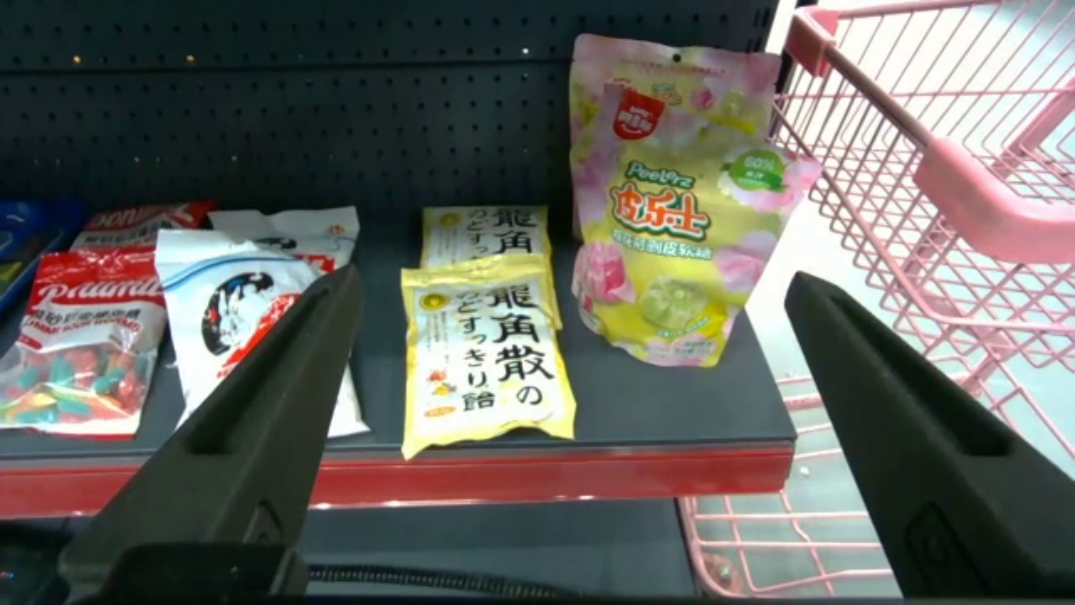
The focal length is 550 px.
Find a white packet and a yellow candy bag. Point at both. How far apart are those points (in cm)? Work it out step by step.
White packet: pixel (232, 283), depth ≈ 41.8 cm
Yellow candy bag: pixel (487, 372), depth ≈ 41.1 cm
Gap in the image plane ≈ 20.5 cm
Depth gap = 41.8 − 41.1 = 0.7 cm
Distance = √(gap in the image plane² + depth gap²) = √(20.5² + 0.7²) = 20.5 cm
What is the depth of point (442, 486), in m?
0.399
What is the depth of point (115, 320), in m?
0.440
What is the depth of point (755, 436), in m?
0.402
